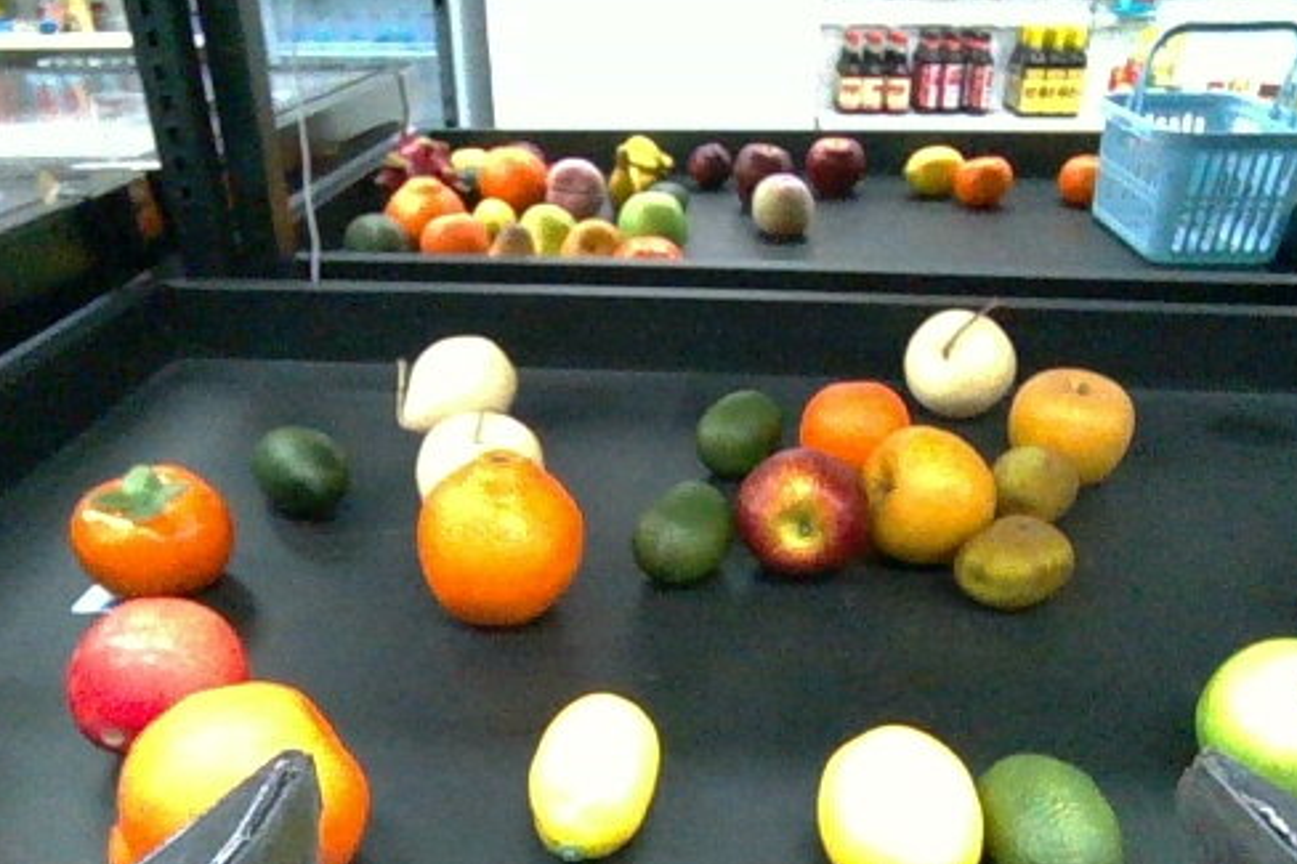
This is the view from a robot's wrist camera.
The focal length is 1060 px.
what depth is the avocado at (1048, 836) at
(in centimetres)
Around 43.9 centimetres.
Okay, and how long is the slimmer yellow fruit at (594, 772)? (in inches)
Maybe 3.3 inches.
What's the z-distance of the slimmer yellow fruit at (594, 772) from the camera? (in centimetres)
The depth is 47.8 centimetres.
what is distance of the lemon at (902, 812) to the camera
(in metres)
The camera is 0.439 metres from the lemon at (902, 812).
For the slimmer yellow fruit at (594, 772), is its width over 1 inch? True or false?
true
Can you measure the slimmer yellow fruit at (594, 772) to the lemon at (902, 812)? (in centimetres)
Straight line: 13.6 centimetres.
